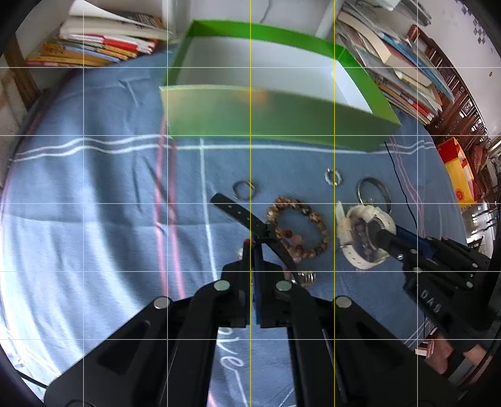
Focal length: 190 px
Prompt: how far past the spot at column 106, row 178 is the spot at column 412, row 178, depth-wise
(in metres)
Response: ~0.089 m.

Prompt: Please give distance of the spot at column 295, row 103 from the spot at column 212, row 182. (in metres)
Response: ~0.107 m.

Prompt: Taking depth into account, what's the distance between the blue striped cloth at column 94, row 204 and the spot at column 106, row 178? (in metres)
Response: ~0.030 m.

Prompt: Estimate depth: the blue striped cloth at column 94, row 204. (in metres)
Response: ~0.146 m.

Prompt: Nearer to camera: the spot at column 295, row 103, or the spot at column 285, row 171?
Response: The spot at column 295, row 103.

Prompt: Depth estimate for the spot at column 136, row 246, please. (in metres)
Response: ~0.146 m.

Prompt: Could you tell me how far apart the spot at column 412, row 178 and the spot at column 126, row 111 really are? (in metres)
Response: ~0.456 m.

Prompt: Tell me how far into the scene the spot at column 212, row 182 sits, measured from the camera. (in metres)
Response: ~0.182 m.

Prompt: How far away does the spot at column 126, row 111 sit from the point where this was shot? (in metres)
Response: ~0.193 m.

